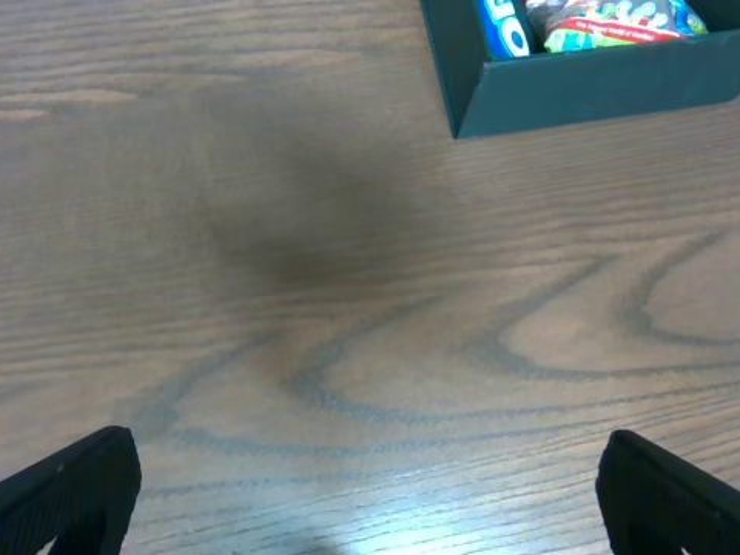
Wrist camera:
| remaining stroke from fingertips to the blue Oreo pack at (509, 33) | 27.1 centimetres |
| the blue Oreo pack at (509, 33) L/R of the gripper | right |
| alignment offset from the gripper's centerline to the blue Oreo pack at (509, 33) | right by 8.9 centimetres and up by 7.3 centimetres |
